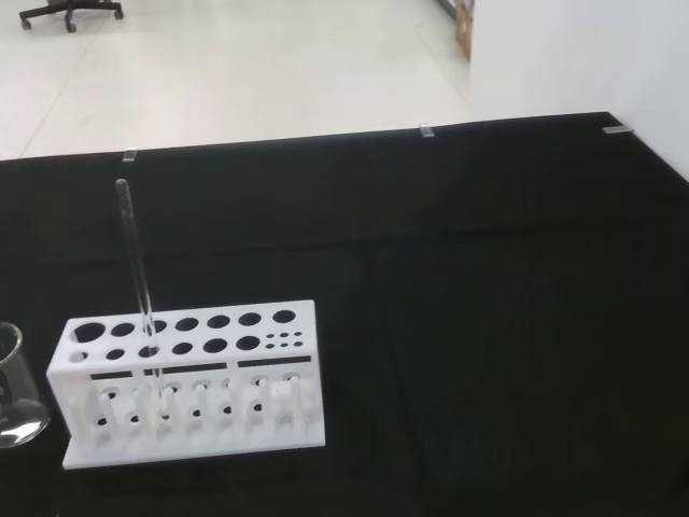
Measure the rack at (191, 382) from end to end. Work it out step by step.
True size: about 22.9 cm
Edge pixels: (49, 383), (317, 359)
Size in pixels = sqrt((317 - 49)^2 + (383 - 359)^2) = 269 px
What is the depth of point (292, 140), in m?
1.131
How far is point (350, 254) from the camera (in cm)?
84.2
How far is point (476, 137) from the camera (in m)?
1.117
